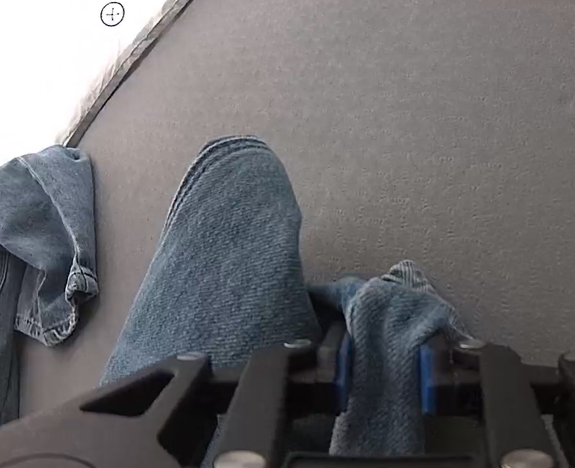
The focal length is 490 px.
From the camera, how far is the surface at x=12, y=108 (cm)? 50.8
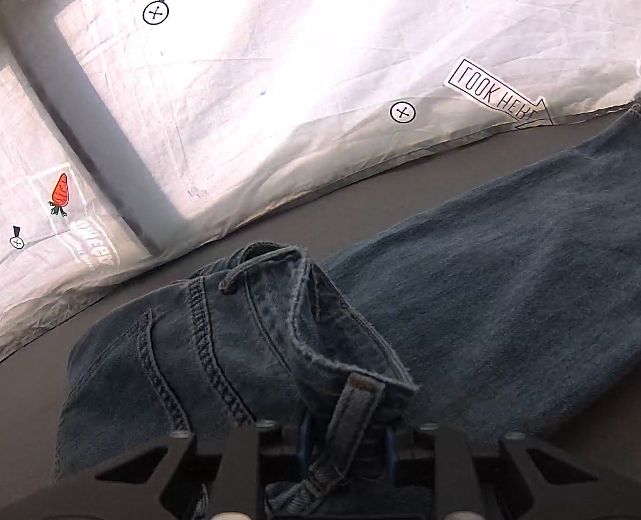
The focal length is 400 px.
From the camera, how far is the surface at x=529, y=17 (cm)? 36.3
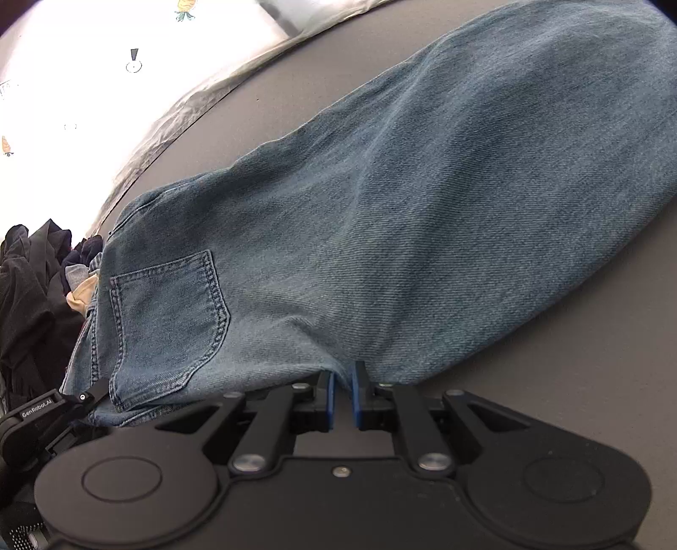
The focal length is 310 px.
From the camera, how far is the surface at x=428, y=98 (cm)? 17.9
